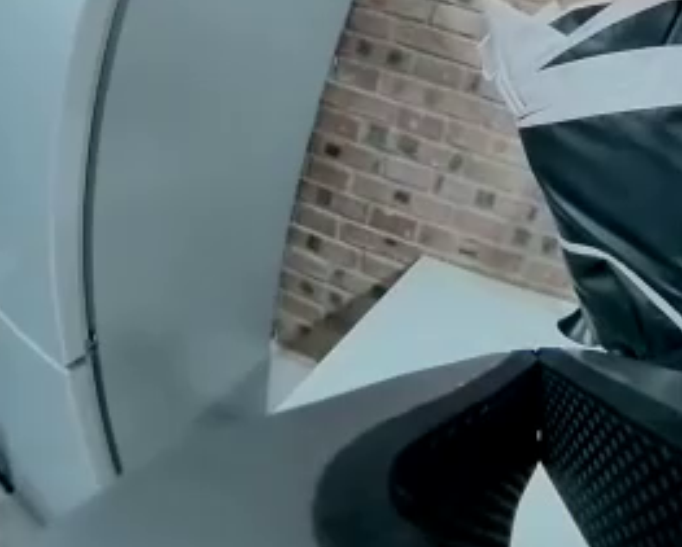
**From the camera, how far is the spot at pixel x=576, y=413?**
That's 8.7 cm.

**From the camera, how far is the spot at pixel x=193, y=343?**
That's 75.9 cm.

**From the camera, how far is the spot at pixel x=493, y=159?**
That's 75.0 cm.

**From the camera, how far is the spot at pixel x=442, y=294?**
That's 74.5 cm.

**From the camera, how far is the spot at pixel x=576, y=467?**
That's 9.1 cm.

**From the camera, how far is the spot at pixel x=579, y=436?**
That's 8.7 cm.

